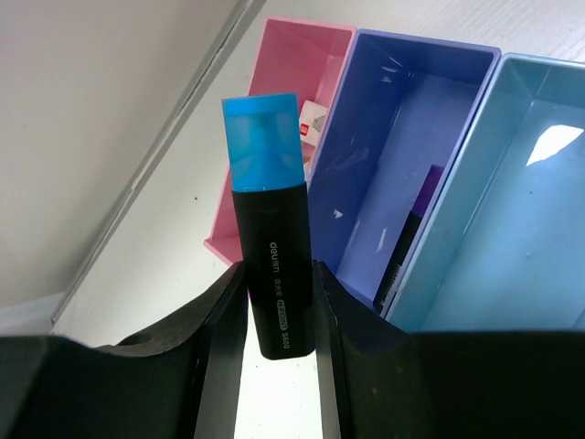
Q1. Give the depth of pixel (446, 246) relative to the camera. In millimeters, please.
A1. ~199 mm.

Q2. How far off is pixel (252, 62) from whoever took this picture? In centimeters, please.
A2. ~34.7 cm.

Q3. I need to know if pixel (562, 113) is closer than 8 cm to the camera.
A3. No.

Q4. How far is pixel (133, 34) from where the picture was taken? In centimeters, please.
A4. ~35.2 cm.

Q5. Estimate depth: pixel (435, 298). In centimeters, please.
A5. ~23.3 cm.

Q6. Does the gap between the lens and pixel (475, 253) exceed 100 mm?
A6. Yes.

